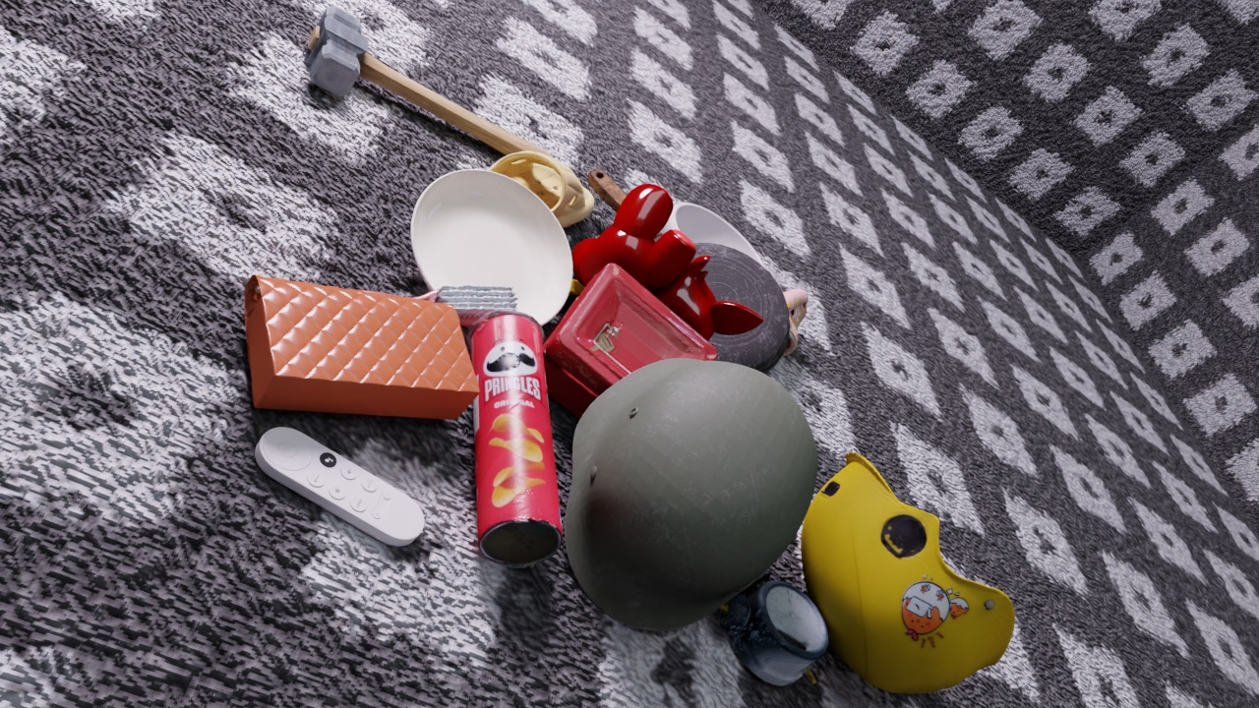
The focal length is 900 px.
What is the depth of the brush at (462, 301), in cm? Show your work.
Opposite edges: (413, 297), (517, 297)
Real span across the line of sight: about 9.7 cm
Span in the image = 517 - 413 = 104 px
Distance = focal length * real span / span in the image = 900 * 9.7 / 104 = 83.9 cm
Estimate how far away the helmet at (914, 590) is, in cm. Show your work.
Opposite edges: (820, 489), (995, 664)
Real span across the line of sight: about 24.5 cm
Span in the image = sqrt((995 - 820)^2 + (664 - 489)^2) = 247 px
Distance = focal length * real span / span in the image = 900 * 24.5 / 247 = 89.3 cm
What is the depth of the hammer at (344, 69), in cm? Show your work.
Opposite edges: (332, 6), (543, 154)
Real span across the line of sight: about 31.6 cm
Span in the image = sqrt((543 - 332)^2 + (154 - 6)^2) = 258 px
Distance = focal length * real span / span in the image = 900 * 31.6 / 258 = 110.2 cm
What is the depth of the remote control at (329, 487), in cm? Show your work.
Opposite edges: (259, 439), (421, 534)
Real span across the line of sight: about 14.0 cm
Span in the image = sqrt((421 - 259)^2 + (534 - 439)^2) = 188 px
Distance = focal length * real span / span in the image = 900 * 14.0 / 188 = 67.0 cm
